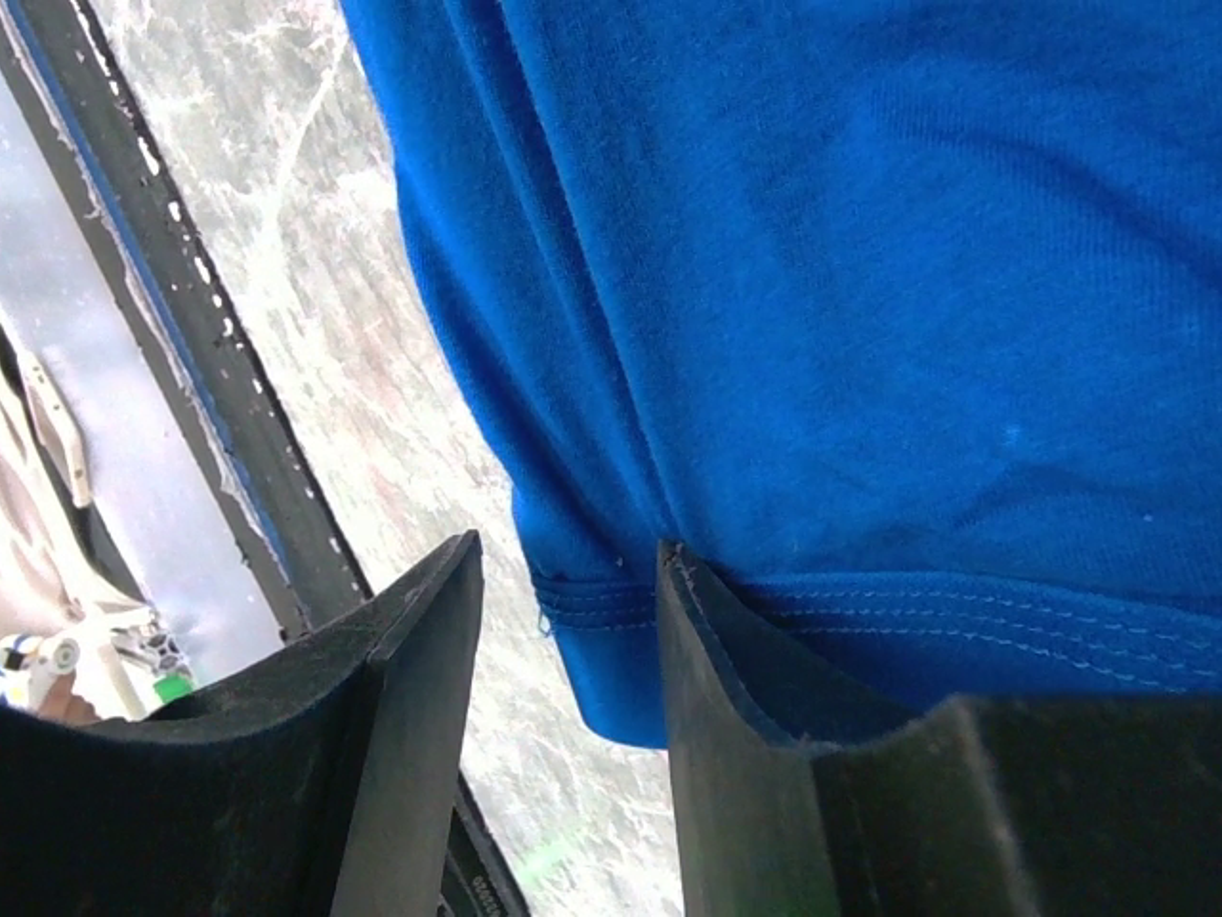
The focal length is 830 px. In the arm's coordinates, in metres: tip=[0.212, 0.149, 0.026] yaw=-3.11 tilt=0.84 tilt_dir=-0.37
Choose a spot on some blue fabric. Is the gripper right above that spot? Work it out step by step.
Blue fabric: at (905, 276)
Where the gripper would land: (565, 558)
Offset right in the image: about 0.047 m
Offset up in the image: about 0.063 m
Image right, in the arm's axes = (cos(yaw), sin(yaw)) = (cos(-3.11), sin(-3.11)) = (-1.000, -0.032)
Image up, in the arm's axes = (-sin(yaw), cos(yaw)) = (0.032, -1.000)
Move = offset right * image right + offset up * image up = 0.047 * (-1.000, -0.032) + 0.063 * (0.032, -1.000) = (-0.045, -0.065) m
New position = tip + move = (0.212, 0.149) + (-0.045, -0.065) = (0.167, 0.084) m
Length of the move = sqrt((-0.045)^2 + (-0.065)^2) = 0.079 m
Lined up (within 0.02 m)? 0.079 >= 0.02, so no
